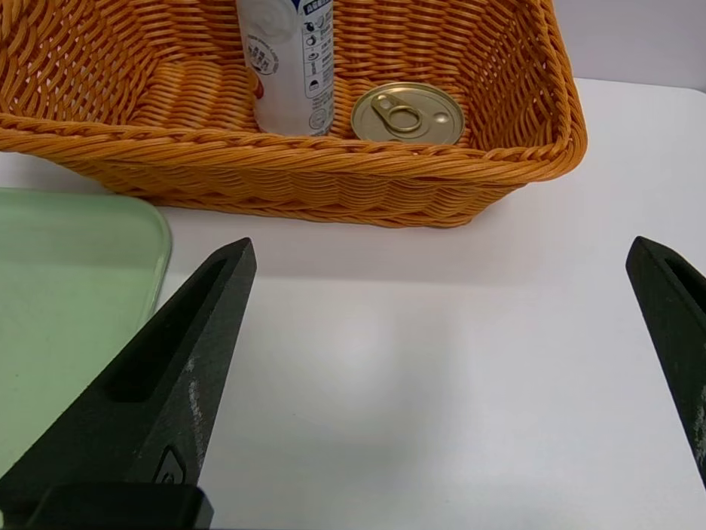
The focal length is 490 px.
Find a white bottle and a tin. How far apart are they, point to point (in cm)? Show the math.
White bottle: pixel (284, 25), depth ≈ 24.4 cm
Tin: pixel (408, 114), depth ≈ 29.8 cm
Gap across the image ≈ 6.9 cm
Depth gap = 29.8 - 24.4 = 5.4 cm
Straight-line distance = √(gap across the image² + depth gap²) = √(6.9² + 5.4²) = 8.8 cm
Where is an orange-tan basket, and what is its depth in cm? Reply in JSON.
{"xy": [96, 85], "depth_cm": 29.7}
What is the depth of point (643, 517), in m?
0.234
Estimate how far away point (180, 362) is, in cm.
8.1
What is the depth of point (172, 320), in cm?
9.0
